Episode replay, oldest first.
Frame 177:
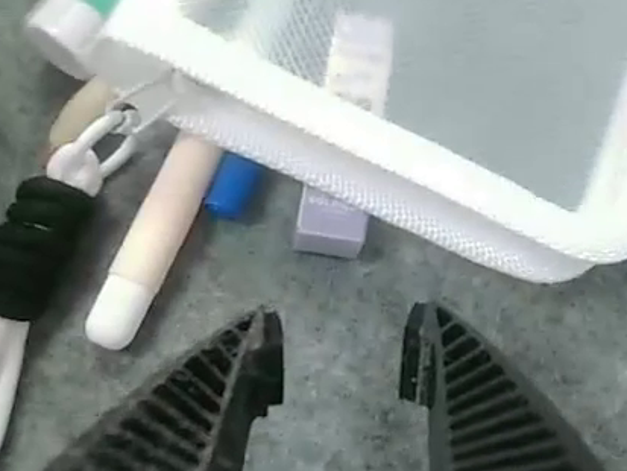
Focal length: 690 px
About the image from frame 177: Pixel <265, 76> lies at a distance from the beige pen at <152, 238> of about 47mm.
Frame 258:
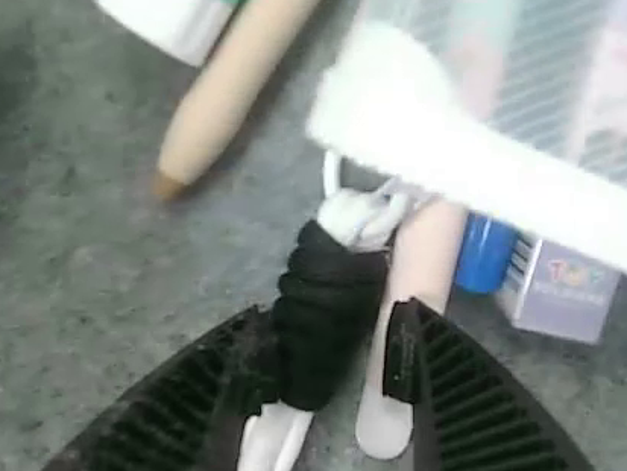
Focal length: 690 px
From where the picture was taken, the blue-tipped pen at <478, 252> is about 128mm away.
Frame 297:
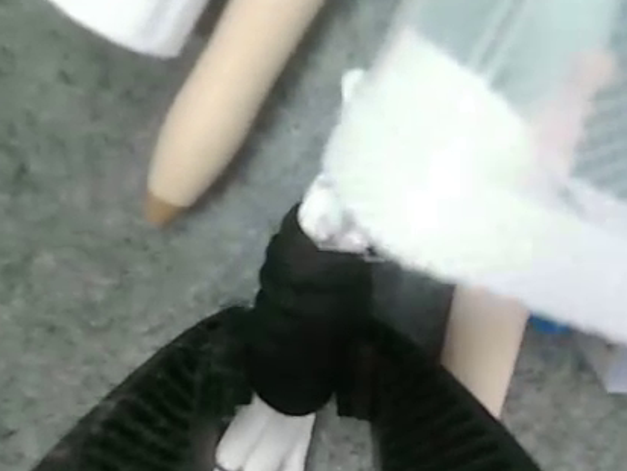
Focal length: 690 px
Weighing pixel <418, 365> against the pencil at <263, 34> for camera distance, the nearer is the pencil at <263, 34>.
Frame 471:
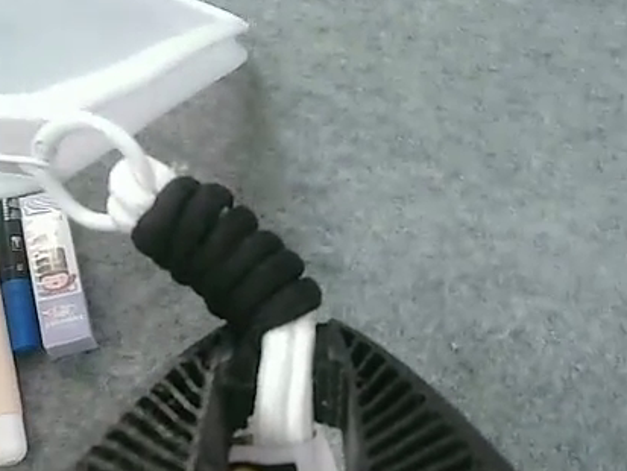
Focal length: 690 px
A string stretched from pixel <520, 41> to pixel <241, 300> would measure 286mm.
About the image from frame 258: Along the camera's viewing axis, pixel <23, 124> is 136mm out.
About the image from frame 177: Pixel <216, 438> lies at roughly 97mm from the camera.
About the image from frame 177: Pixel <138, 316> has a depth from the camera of 157mm.
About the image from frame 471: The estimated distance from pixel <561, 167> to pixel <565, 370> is 100mm.
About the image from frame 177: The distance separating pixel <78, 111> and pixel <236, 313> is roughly 63mm.
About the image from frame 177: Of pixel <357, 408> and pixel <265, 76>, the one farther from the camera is pixel <357, 408>.
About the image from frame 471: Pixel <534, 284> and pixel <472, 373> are 52mm apart.
